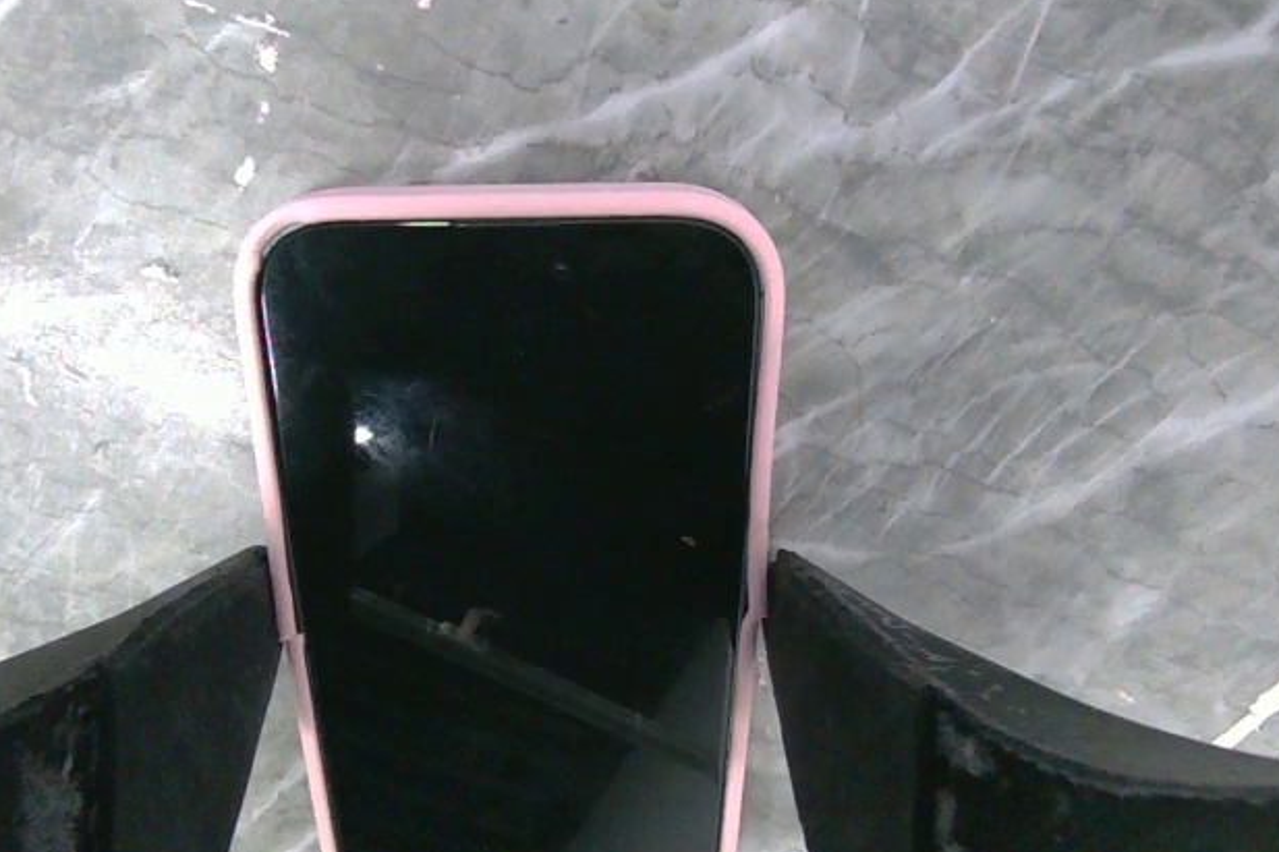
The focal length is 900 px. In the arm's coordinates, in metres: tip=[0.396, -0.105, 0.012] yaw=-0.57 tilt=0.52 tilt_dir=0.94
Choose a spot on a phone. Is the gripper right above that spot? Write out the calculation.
Phone: at (510, 494)
Going straight down, the gripper lands at: (520, 562)
Offset right in the image: about -0.002 m
Offset up in the image: about 0.014 m
Image right, in the arm's axes = (cos(yaw), sin(yaw)) = (cos(-0.57), sin(-0.57)) = (0.842, -0.540)
Image up, in the arm's axes = (-sin(yaw), cos(yaw)) = (0.540, 0.842)
Move = offset right * image right + offset up * image up = -0.002 * (0.842, -0.540) + 0.014 * (0.540, 0.842) = (0.006, 0.013) m
New position = tip + move = (0.396, -0.105) + (0.006, 0.013) = (0.402, -0.092) m
Length of the move = sqrt(0.006^2 + 0.013^2) = 0.014 m
Lined up (within 0.02 m)? 0.014 < 0.02, so yes
